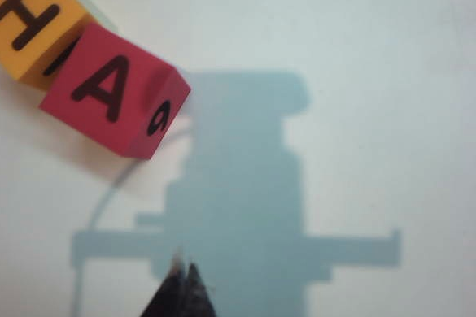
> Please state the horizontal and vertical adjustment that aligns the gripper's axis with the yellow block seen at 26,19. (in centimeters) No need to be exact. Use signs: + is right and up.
[-9, 3]
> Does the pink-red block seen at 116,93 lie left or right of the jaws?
left
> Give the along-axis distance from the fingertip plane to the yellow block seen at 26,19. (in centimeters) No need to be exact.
13
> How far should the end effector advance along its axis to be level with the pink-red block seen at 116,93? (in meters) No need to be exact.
0.10
